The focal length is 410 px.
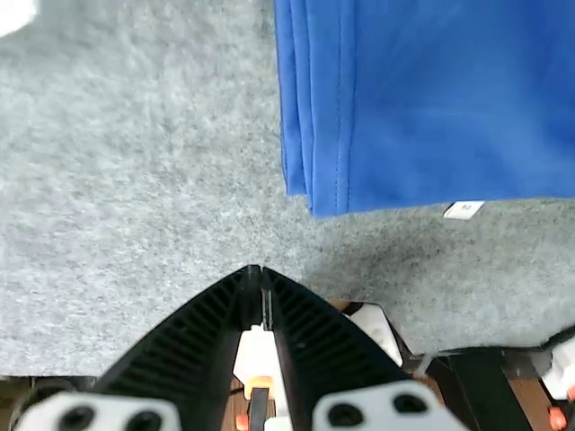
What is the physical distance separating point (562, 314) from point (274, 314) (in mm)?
238

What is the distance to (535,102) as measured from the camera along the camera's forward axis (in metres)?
0.160

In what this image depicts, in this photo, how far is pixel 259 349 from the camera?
0.825ft

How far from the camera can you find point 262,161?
0.590 ft

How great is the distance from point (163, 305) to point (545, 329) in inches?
9.72

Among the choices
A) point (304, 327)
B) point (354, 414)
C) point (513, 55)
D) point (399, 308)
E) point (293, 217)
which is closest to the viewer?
point (354, 414)

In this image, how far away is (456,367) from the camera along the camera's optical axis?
0.893 feet

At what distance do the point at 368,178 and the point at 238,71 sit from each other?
0.231 feet

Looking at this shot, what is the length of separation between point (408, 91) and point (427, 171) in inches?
1.51

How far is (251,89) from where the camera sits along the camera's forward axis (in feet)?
0.521

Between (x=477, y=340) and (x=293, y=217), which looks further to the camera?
(x=477, y=340)

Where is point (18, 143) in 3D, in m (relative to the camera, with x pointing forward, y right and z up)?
(0.168, -0.106, 0.028)

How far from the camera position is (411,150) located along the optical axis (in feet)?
0.563

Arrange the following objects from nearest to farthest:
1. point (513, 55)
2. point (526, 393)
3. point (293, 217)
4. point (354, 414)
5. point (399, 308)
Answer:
point (354, 414)
point (513, 55)
point (293, 217)
point (399, 308)
point (526, 393)

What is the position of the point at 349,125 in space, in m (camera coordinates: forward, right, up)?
(0.162, 0.029, 0.034)

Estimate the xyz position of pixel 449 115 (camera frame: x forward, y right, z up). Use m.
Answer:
(0.163, 0.069, 0.038)

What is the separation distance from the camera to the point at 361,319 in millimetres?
241

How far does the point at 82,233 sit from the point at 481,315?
0.776 feet

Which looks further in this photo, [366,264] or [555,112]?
[366,264]

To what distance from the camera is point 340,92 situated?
15.3cm

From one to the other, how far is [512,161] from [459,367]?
160 millimetres

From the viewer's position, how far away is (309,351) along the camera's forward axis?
92 millimetres

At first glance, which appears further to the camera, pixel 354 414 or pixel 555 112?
pixel 555 112
